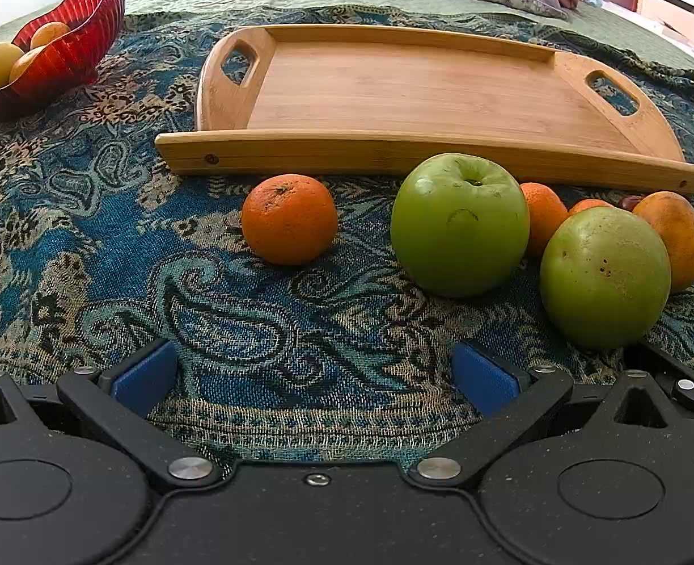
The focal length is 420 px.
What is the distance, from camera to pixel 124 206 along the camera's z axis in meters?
0.197

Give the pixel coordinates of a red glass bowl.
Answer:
(64, 50)

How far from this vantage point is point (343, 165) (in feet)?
0.709

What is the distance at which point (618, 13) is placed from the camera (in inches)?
38.38

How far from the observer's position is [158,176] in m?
0.214

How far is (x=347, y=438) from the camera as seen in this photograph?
0.414ft

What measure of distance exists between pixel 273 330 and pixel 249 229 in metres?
0.042

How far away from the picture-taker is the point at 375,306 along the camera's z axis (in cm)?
16.4

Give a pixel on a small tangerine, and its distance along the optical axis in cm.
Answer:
(290,219), 16.1 cm

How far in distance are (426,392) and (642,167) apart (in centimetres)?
21.0

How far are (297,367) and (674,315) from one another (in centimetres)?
18.0

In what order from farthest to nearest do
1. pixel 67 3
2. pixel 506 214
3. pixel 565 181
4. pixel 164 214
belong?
pixel 67 3 > pixel 565 181 > pixel 164 214 > pixel 506 214

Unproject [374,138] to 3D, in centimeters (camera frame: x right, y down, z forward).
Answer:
(1.4, -7.2, 20.5)

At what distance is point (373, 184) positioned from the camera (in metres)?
0.221

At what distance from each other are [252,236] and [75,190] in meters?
0.135

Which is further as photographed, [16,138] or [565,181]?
[16,138]

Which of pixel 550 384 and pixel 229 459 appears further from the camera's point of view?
pixel 229 459

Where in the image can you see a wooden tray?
[410,84]

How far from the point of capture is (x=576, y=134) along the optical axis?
0.266 meters

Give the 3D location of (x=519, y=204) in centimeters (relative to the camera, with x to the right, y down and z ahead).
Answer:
(6.5, -2.8, 14.7)
